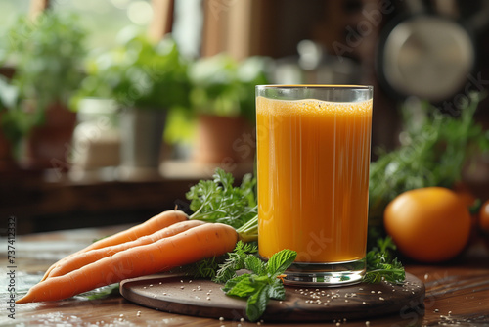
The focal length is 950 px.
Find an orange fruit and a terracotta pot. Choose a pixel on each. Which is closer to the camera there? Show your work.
Orange fruit: pixel (428, 223), depth ≈ 78.9 cm
Terracotta pot: pixel (50, 141), depth ≈ 134.2 cm
Comparison: 78.9 < 134.2
Closer: orange fruit
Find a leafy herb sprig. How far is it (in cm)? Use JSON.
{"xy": [255, 278], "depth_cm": 62.0}
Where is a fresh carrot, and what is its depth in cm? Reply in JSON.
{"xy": [139, 262], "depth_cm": 67.9}
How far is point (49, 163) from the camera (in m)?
1.332
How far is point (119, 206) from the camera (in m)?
1.391
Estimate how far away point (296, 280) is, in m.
0.652
